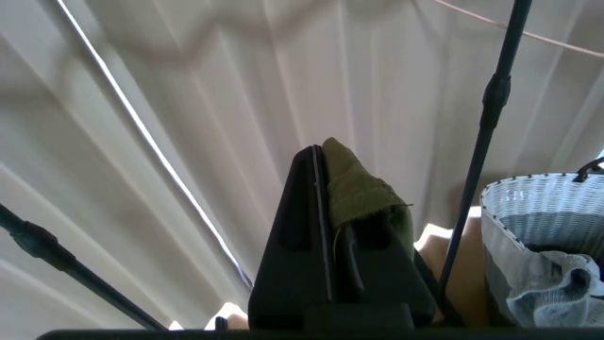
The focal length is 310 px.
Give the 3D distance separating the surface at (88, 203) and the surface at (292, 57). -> 0.50 meters.
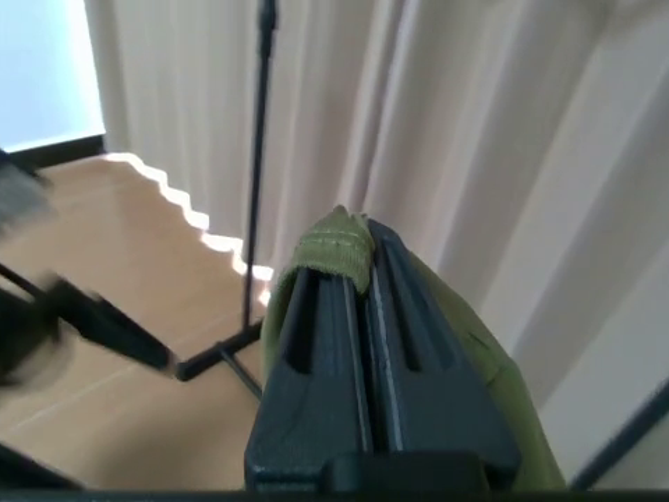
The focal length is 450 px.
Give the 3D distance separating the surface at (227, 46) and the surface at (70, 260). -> 0.84 meters.
